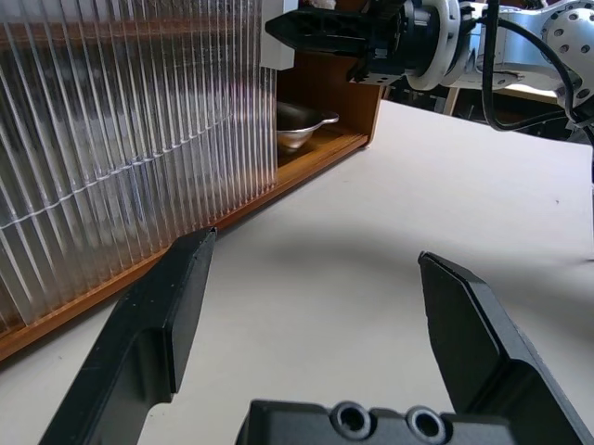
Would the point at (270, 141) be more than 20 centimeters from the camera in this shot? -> yes
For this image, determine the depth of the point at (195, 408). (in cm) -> 19.6
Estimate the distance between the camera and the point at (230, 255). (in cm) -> 30.2
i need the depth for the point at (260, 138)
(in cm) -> 31.8
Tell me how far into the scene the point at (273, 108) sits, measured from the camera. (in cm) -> 31.9
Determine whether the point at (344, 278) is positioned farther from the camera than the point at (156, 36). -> yes
